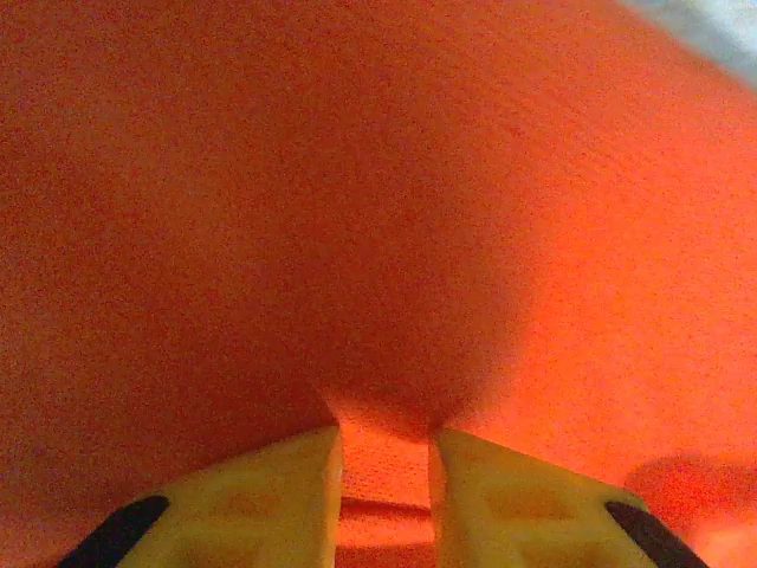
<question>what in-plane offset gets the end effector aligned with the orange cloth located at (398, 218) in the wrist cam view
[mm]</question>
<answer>right 2, up 46</answer>
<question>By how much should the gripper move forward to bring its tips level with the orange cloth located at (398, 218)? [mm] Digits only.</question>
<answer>11</answer>
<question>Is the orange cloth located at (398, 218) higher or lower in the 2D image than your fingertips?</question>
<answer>higher</answer>
